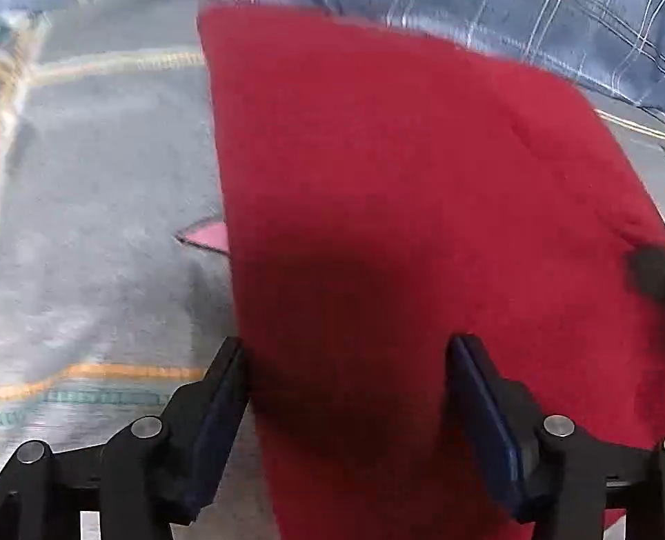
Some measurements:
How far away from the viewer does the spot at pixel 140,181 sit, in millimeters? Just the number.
163
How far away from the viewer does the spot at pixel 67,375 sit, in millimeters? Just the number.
115
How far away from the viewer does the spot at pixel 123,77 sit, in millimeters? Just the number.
190
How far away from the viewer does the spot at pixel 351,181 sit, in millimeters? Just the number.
163
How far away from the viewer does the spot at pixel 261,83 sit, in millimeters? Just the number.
189
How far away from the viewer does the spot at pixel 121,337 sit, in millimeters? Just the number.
127
